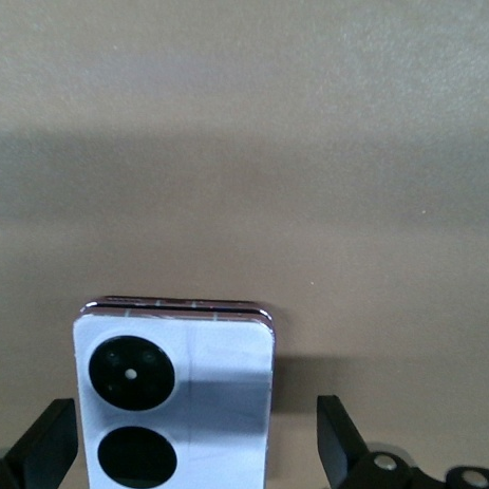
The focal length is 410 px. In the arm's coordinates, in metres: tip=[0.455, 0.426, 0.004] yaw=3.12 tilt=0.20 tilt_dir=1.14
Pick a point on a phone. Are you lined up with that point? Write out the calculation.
Phone: at (175, 372)
Spot straight below the gripper: (197, 403)
Gap right in the image ≈ -0.005 m
Gap up in the image ≈ 0.025 m
Image right, in the arm's axes = (cos(yaw), sin(yaw)) = (cos(3.12), sin(3.12)) = (-1.000, 0.022)
Image up, in the arm's axes = (-sin(yaw), cos(yaw)) = (-0.022, -1.000)
Move = gap right · image right + gap up · image up = -0.005 · (-1.000, 0.022) + 0.025 · (-0.022, -1.000) = (0.004, -0.025) m
Goal = tip + move = (0.455, 0.426) + (0.004, -0.025) = (0.459, 0.401) m
Distance to move = √(0.004² + (-0.025)²) = 0.025 m
Lined up (within 0.02 m)? 0.025 ≥ 0.02, so no
